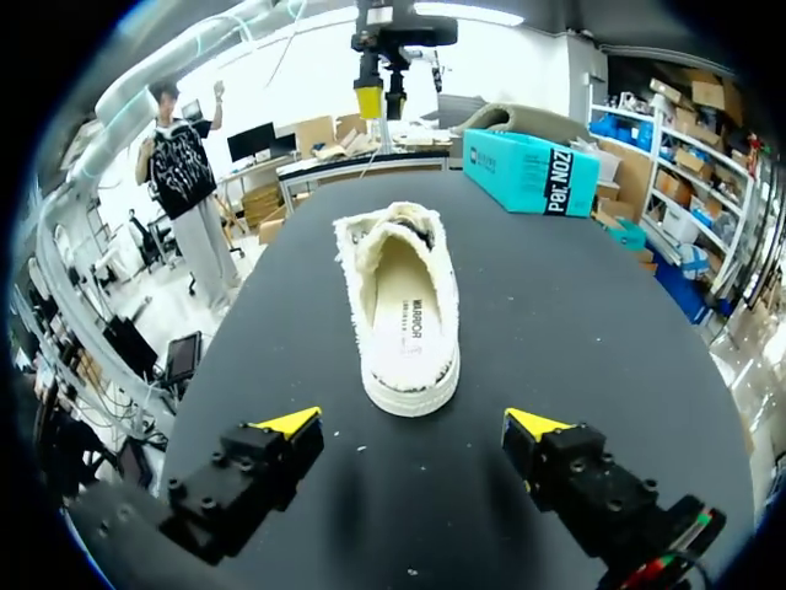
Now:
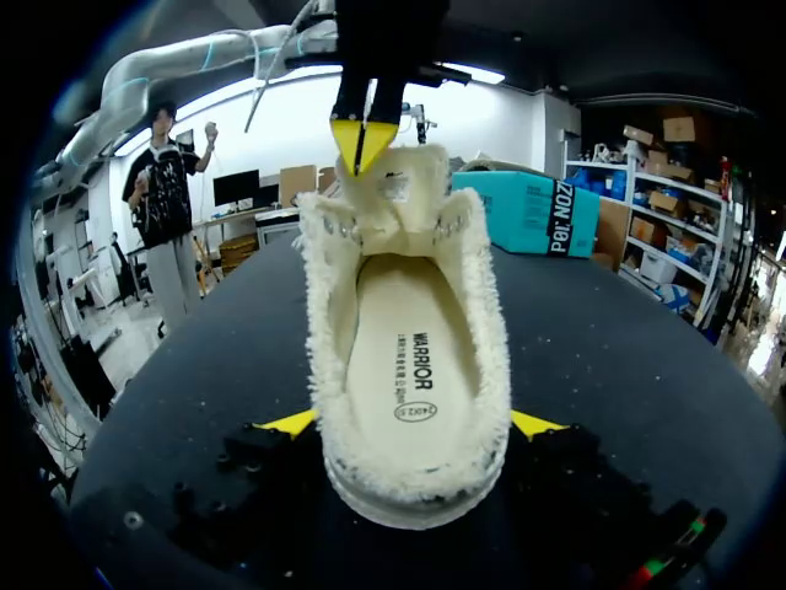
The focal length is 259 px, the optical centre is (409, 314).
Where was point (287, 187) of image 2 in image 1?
[305, 136]
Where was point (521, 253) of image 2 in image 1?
[519, 212]
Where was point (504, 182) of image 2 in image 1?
[505, 149]
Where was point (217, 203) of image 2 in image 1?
[235, 159]
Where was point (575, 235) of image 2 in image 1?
[573, 197]
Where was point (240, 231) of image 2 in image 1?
[260, 182]
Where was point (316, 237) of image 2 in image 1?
[345, 253]
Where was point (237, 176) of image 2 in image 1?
[251, 131]
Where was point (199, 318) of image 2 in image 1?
[256, 287]
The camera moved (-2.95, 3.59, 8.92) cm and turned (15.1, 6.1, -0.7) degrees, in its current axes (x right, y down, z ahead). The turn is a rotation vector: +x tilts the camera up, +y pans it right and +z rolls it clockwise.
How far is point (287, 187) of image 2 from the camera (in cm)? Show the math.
Match in image 1: (305, 136)
Lens distortion: too large to triangulate
Estimated depth ≈ 151.4 cm
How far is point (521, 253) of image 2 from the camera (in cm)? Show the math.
Match in image 1: (519, 212)
Lens distortion: too large to triangulate
Estimated depth ≈ 43.2 cm
